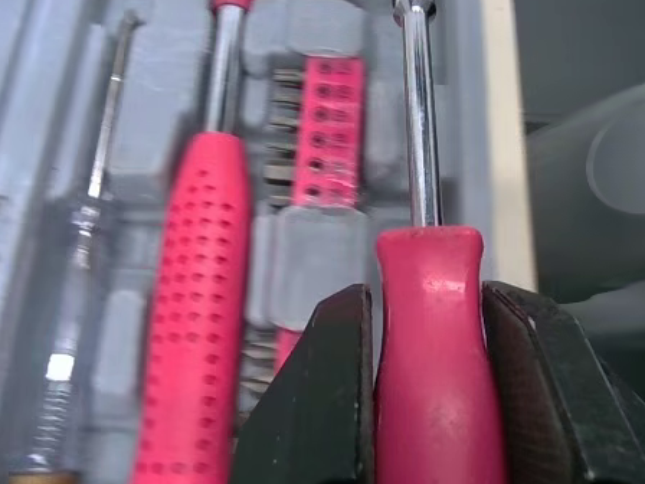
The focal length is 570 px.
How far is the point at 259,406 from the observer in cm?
6.7

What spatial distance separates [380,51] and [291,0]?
3.0cm

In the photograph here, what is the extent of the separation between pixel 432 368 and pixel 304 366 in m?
0.02

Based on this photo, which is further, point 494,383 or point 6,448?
point 6,448

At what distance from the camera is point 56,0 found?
0.17m

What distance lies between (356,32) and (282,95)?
2.9cm

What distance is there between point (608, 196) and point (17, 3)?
232 millimetres

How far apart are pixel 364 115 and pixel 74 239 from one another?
8.2cm

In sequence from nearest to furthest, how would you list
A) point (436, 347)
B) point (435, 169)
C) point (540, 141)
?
point (436, 347), point (435, 169), point (540, 141)

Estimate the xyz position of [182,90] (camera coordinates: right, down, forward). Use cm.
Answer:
(-3.8, -4.1, 15.9)

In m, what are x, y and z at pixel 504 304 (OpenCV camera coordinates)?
(0.028, 0.009, 0.083)

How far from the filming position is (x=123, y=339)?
0.14m

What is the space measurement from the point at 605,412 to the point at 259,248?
0.10 metres

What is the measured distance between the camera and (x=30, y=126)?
15.1cm

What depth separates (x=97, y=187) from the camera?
152mm

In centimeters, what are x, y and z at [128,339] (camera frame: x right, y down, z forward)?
(-4.6, 2.4, 14.1)

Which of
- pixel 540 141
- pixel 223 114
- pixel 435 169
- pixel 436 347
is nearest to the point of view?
pixel 436 347

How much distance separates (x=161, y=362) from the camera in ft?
0.44

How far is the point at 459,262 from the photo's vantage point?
8.8 centimetres

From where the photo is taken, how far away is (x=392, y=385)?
81mm

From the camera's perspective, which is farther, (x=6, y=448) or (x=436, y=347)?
(x=6, y=448)

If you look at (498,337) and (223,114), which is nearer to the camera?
(498,337)

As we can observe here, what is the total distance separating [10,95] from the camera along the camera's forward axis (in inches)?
6.16
